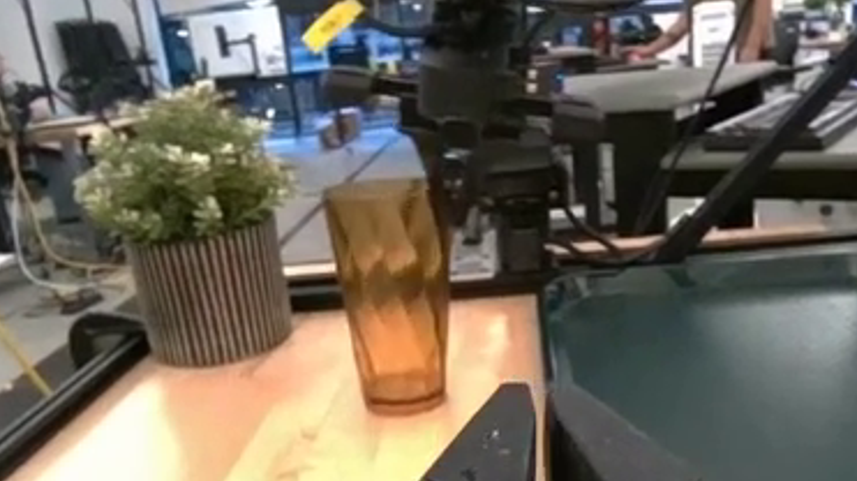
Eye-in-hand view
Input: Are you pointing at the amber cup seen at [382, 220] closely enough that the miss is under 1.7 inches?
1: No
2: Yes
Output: 1
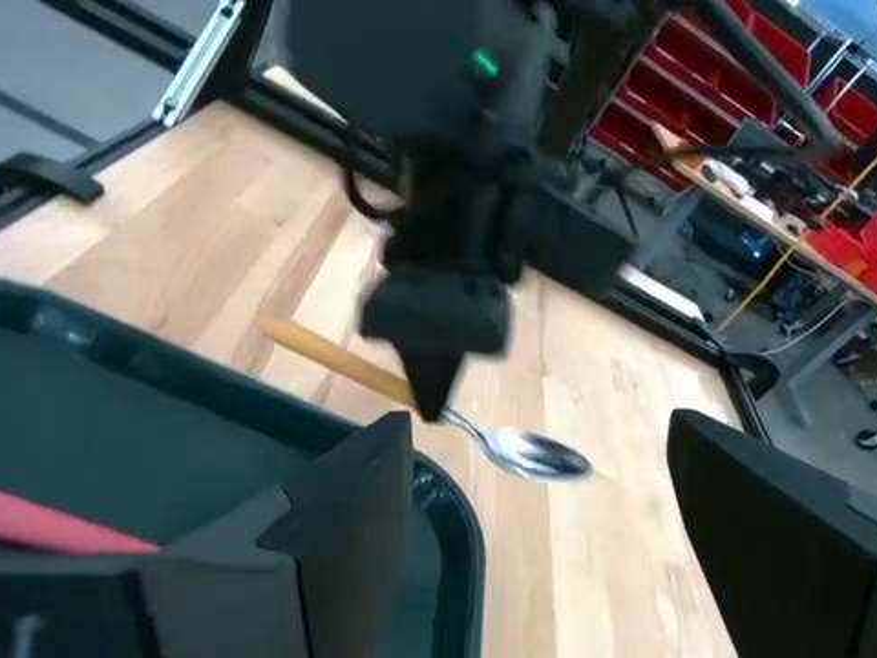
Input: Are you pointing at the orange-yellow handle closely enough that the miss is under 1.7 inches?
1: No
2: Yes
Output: 1
